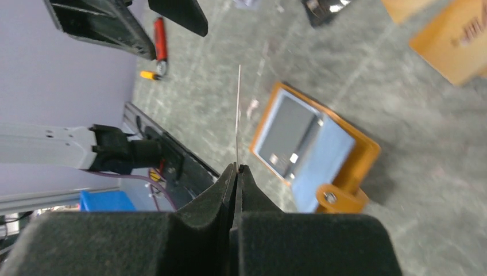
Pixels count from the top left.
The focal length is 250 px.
Give the straight-line distance between the thin orange-tan credit card @ (448, 43) and the tool tip. A rough figure will do.

8 inches

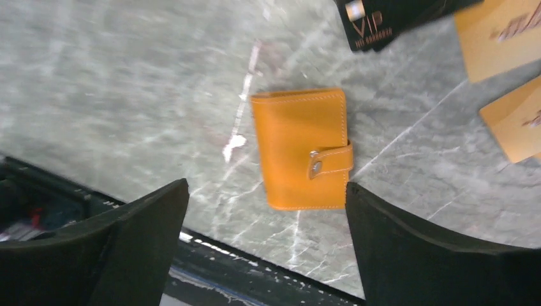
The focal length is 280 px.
Give the straight-line distance between the wallet @ (299, 117) and the tool tip. A rough figure will do.

3 inches

